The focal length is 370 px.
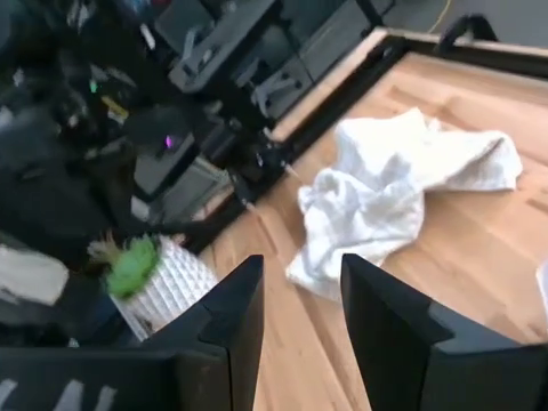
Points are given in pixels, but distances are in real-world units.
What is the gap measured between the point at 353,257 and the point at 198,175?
9.006ft

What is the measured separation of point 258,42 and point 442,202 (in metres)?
0.928

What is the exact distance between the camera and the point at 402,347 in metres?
0.067

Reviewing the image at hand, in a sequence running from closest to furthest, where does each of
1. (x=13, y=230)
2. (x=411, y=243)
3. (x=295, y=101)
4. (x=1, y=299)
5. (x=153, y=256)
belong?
(x=411, y=243) → (x=153, y=256) → (x=13, y=230) → (x=1, y=299) → (x=295, y=101)

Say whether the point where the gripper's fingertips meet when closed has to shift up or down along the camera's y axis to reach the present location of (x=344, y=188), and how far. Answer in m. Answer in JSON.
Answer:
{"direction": "up", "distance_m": 0.042}

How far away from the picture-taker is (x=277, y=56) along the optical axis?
3.714 metres

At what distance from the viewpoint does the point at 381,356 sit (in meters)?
0.076

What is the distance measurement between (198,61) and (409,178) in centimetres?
110.8

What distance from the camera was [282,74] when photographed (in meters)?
3.537

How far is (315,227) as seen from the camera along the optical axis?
541 millimetres

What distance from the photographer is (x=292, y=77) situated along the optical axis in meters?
3.439

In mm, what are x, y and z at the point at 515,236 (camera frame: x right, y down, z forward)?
(238, 31, 365)

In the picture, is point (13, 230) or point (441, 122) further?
point (13, 230)

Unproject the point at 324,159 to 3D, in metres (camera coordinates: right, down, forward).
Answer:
(0.093, -0.085, 0.682)

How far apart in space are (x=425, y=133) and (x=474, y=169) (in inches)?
4.07

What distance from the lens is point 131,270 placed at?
58.4 cm

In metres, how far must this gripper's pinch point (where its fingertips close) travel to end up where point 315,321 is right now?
0.388

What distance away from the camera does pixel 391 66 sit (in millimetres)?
712

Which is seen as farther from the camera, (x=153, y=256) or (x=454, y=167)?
(x=153, y=256)

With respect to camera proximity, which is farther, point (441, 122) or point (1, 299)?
point (1, 299)

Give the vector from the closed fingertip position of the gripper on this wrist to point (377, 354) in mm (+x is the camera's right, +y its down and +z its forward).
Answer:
(12, 13, -31)

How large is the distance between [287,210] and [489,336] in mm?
604

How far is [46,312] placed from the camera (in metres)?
1.747

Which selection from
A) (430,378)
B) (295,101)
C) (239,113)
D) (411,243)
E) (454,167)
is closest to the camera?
(430,378)

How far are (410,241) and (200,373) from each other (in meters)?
0.430

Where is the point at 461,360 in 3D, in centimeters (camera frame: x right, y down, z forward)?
(2.5, 2.1, 5.0)

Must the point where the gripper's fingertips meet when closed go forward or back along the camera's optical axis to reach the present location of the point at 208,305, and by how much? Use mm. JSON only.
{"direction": "back", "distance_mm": 36}
